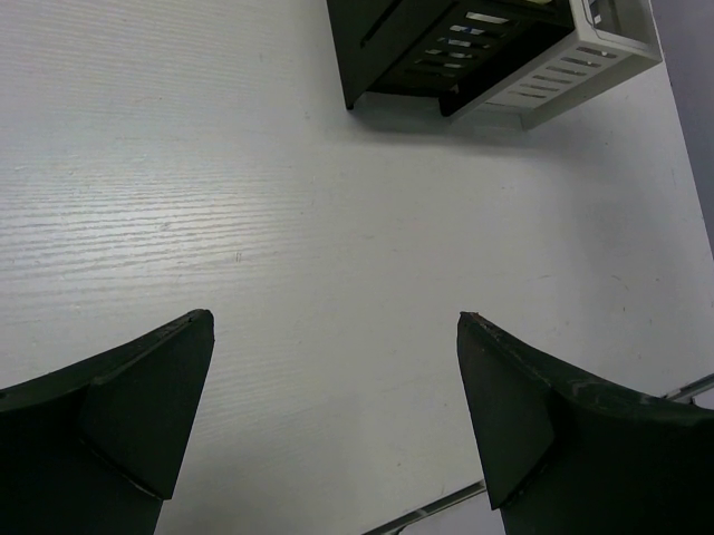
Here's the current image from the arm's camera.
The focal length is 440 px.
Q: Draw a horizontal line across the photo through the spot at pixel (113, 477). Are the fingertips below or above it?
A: above
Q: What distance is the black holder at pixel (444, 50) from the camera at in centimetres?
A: 28.9 cm
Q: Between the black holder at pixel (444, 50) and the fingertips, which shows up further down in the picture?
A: the fingertips
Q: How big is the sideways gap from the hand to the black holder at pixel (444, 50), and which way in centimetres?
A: right: 6.8 cm
